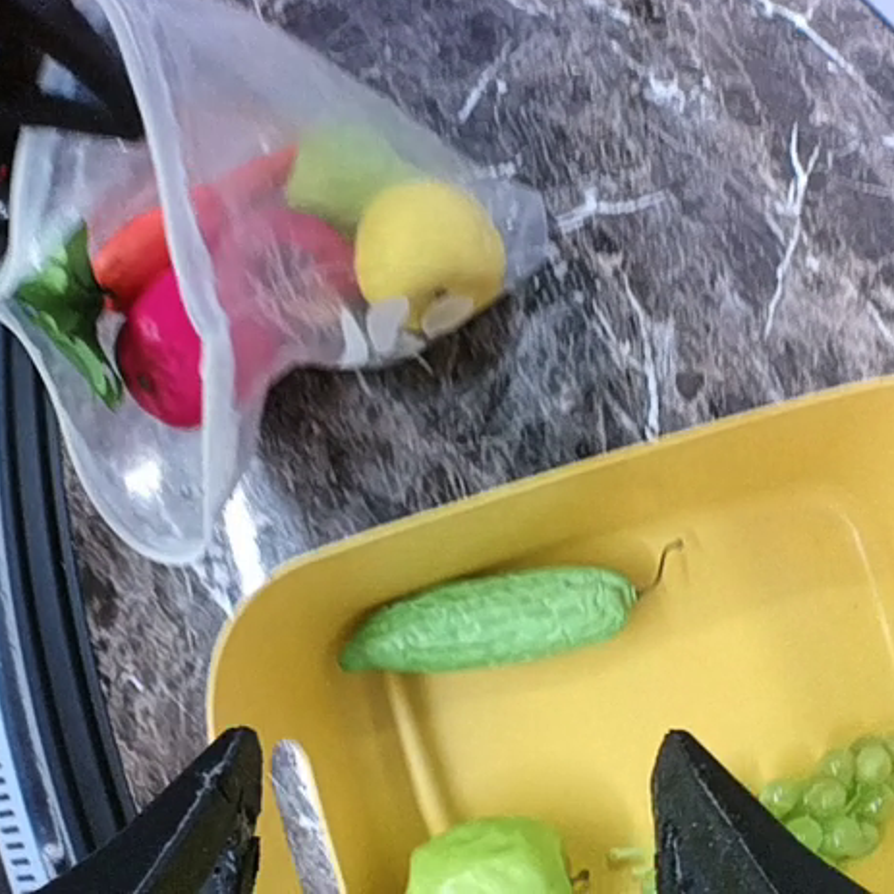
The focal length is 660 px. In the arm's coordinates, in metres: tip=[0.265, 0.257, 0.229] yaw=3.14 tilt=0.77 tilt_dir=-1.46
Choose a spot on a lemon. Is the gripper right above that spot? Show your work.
Lemon: pixel (427, 248)
Where the gripper would land: (510, 681)
Error right in the picture ≈ -0.029 m
Error up in the picture ≈ 0.189 m
Picture right, in the arm's axes = (cos(yaw), sin(yaw)) = (cos(3.14), sin(3.14)) = (-1.000, 0.002)
Picture up, in the arm's axes = (-sin(yaw), cos(yaw)) = (-0.002, -1.000)
Move = error right × picture right + error up × picture up = -0.029 × (-1.000, 0.002) + 0.189 × (-0.002, -1.000) = (0.029, -0.189) m
New position = tip + move = (0.265, 0.257) + (0.029, -0.189) = (0.294, 0.068) m
Distance to move = √(0.029² + (-0.189)²) = 0.191 m
Lined up (within 0.02 m)? 0.191 ≥ 0.02, so no
